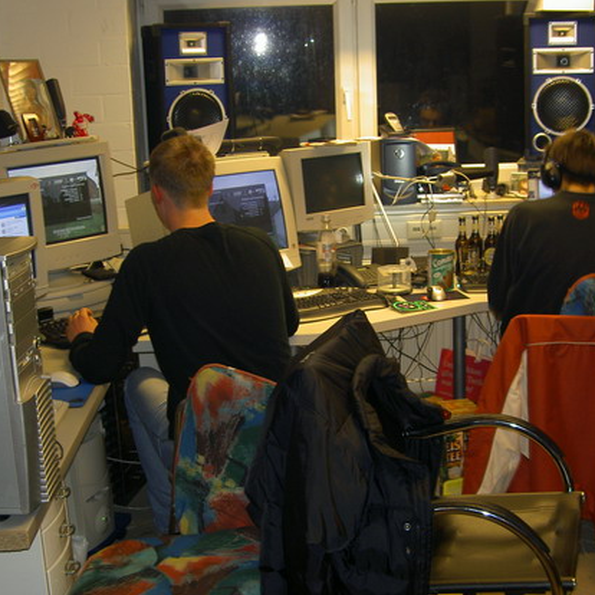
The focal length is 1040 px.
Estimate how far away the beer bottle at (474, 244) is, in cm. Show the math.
Edge pixels: (475, 215), (475, 272)
Actual size ≈ 22.0 cm
Size in the image = 272 − 215 = 57 px
Depth = focal length × actual size / size in the image = 1040 × 22.0 / 57 = 401.4 cm
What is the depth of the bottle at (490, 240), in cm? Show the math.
Edge pixels: (493, 215), (487, 271)
Actual size ≈ 22.0 cm
Size in the image = √((493 − 487)² + (271 − 215)²) = 56 px
Depth = focal length × actual size / size in the image = 1040 × 22.0 / 56 = 408.6 cm
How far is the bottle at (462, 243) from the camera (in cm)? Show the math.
Edge pixels: (462, 216), (461, 276)
Actual size ≈ 24.2 cm
Size in the image = √((462 − 461)² + (276 − 216)²) = 60 px
Depth = focal length × actual size / size in the image = 1040 × 24.2 / 60 = 419.5 cm
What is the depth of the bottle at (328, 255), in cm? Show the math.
Edge pixels: (326, 214), (326, 286)
Actual size ≈ 28.1 cm
Size in the image = 286 − 214 = 72 px
Depth = focal length × actual size / size in the image = 1040 × 28.1 / 72 = 405.9 cm
